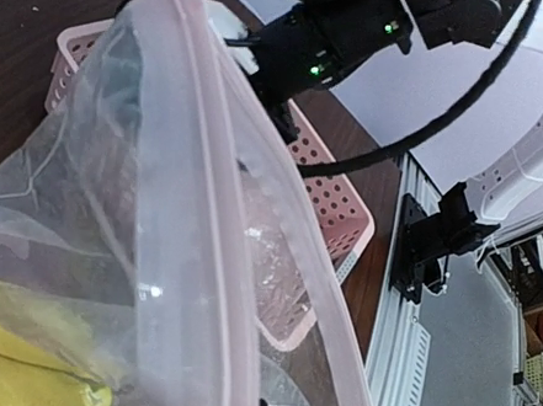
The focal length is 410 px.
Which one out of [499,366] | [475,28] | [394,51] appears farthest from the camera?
[499,366]

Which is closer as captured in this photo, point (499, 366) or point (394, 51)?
point (394, 51)

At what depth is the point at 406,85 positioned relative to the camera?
687 mm

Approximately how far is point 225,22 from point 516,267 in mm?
1112

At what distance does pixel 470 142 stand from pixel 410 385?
0.459 m

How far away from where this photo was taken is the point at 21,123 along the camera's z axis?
300 millimetres

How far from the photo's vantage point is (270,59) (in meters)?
0.266

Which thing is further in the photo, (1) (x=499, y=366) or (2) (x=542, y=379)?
(2) (x=542, y=379)

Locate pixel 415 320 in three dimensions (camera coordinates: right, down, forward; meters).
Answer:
(0.212, 0.170, 0.566)

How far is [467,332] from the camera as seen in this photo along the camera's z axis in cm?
67.4

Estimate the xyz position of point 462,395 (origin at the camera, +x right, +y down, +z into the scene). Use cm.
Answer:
(31.8, 31.3, 58.5)

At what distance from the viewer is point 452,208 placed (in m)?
0.556

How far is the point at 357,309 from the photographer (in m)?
0.489

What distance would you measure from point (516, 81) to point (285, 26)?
21.92 inches

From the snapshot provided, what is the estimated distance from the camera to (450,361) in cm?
59.3

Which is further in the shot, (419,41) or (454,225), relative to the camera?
(419,41)

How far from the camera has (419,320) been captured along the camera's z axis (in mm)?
574

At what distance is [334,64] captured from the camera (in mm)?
265

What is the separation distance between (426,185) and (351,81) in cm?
25.5

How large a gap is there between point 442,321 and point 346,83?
1.450 feet

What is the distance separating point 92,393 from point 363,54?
25.9cm

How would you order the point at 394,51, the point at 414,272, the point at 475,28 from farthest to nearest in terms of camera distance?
the point at 394,51 → the point at 414,272 → the point at 475,28

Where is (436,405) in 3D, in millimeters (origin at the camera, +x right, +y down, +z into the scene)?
(245, 292, 525)
